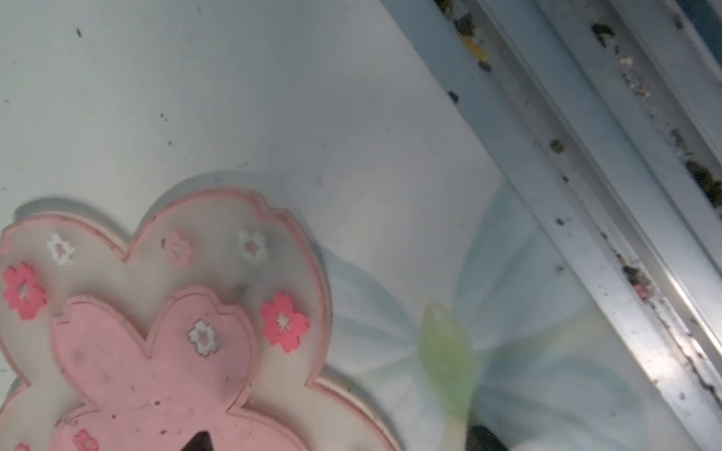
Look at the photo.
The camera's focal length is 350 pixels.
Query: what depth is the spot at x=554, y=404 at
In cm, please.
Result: 9.3 cm
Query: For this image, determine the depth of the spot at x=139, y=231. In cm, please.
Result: 10.4 cm
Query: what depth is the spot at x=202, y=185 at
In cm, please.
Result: 9.9 cm
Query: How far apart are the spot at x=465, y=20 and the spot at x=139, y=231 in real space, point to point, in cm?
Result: 10.6 cm
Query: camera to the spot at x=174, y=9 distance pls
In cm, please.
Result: 9.5 cm
